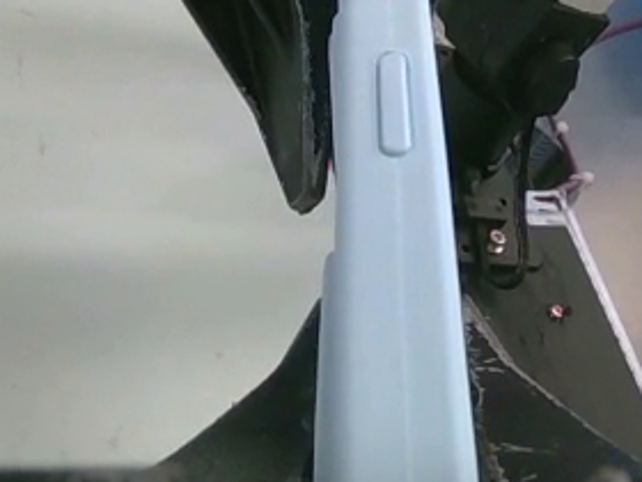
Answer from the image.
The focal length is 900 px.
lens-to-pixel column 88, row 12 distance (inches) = 21.8
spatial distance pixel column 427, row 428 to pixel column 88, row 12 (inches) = 20.5
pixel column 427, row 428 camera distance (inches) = 3.1
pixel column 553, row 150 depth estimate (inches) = 24.6
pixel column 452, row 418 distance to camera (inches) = 3.1
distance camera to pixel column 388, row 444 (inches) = 3.1
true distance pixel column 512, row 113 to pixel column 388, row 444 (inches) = 18.2
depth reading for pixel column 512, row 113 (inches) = 20.5
